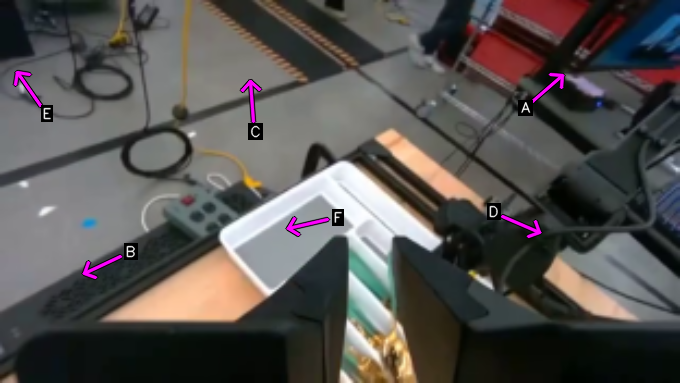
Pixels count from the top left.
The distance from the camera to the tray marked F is 60.1 centimetres.
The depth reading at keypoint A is 100.9 centimetres.
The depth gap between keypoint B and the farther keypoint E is 104.9 centimetres.
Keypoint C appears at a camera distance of 229.4 centimetres.
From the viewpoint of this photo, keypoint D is 33.8 centimetres away.
